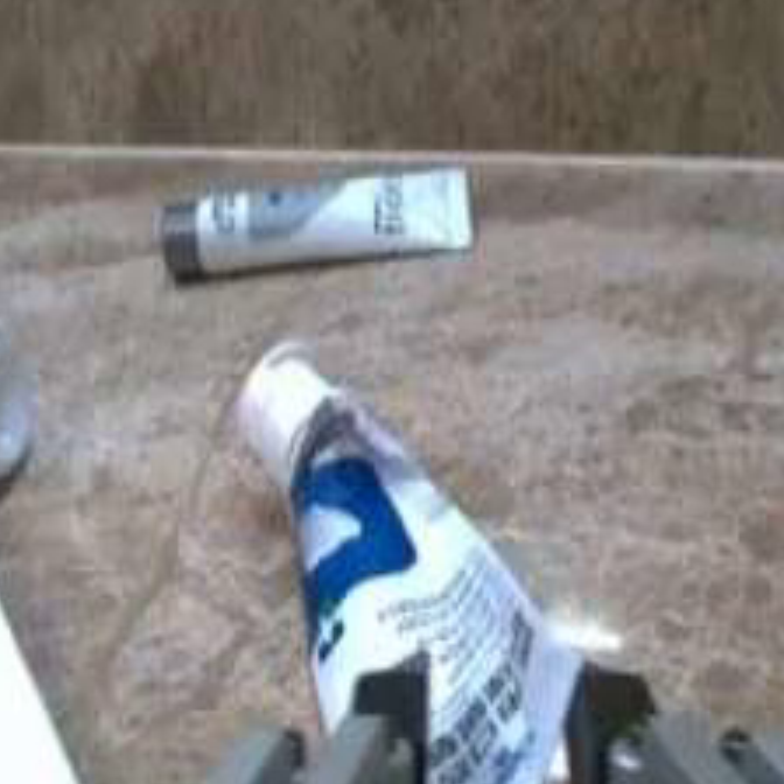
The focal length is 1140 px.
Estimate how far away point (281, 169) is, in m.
0.507
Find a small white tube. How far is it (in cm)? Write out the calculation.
Position in the image: (379, 215)
Endpoints: (161, 242), (467, 206)
Apparent span = sqrt((467 - 161)^2 + (242 - 206)^2) = 308 px
Physical span ≈ 11.6 cm
Depth = focal length * physical span / apparent span = 1140 * 11.6 / 308 = 42.9 cm
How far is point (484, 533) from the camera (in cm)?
30.0
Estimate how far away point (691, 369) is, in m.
0.345
